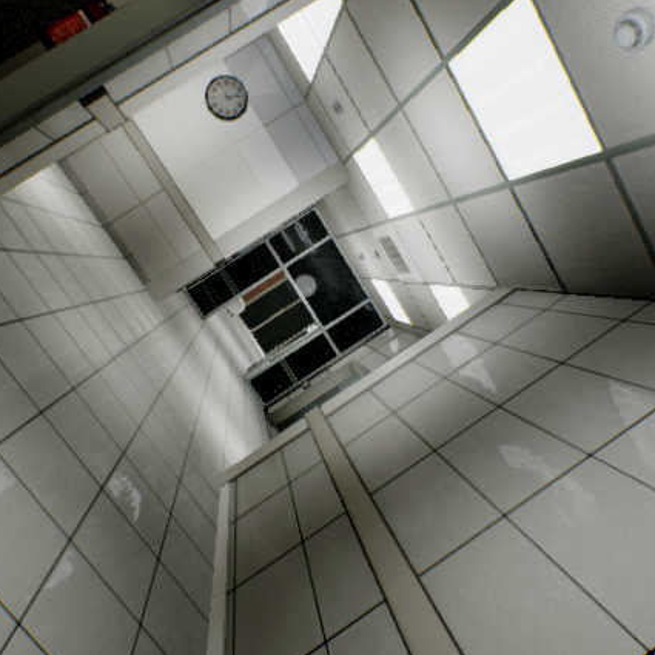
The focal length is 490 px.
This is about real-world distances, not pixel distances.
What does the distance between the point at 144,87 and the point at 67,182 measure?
135 inches

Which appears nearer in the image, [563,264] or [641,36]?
[641,36]

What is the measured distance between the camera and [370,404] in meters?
4.25

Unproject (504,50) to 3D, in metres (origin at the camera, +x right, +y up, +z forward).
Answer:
(1.06, 1.67, 3.02)

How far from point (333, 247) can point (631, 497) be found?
353 inches

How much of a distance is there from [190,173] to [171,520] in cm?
506

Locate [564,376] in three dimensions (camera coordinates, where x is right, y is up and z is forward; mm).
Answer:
(1413, -296, 2996)

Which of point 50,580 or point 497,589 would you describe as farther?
point 497,589

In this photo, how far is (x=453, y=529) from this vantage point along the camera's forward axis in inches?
93.3

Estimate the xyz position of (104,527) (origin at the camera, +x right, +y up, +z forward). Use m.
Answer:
(-1.08, -0.97, 2.34)

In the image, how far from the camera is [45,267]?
371cm

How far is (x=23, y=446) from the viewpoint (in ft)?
7.04

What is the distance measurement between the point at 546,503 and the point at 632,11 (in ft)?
7.11

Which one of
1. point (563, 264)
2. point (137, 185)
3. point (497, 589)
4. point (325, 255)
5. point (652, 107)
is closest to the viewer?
point (497, 589)

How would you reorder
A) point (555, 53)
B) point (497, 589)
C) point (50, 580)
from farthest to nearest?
point (555, 53), point (497, 589), point (50, 580)

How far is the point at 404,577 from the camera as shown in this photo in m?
2.19

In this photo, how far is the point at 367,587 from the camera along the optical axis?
2338 mm

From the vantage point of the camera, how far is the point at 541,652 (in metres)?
1.64

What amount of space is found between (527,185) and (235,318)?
1690 cm

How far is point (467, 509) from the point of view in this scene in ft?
8.01

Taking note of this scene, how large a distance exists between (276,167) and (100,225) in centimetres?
253

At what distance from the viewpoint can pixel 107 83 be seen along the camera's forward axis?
3123 mm

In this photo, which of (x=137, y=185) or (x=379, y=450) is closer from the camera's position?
(x=379, y=450)
